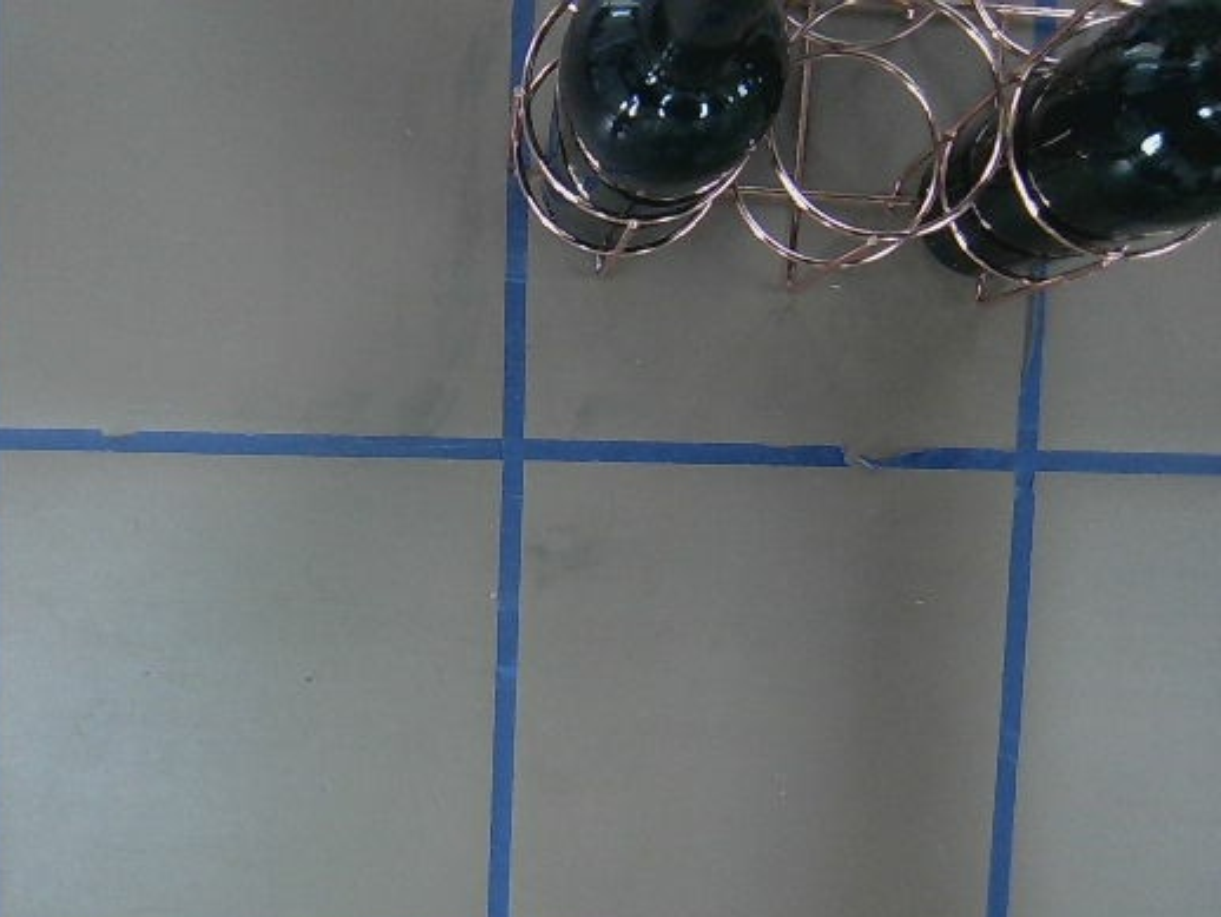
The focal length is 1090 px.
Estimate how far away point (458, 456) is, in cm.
50.3
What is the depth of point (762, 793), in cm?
51.5
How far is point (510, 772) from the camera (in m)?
0.51
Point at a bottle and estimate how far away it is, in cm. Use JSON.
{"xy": [668, 83], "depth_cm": 31.5}
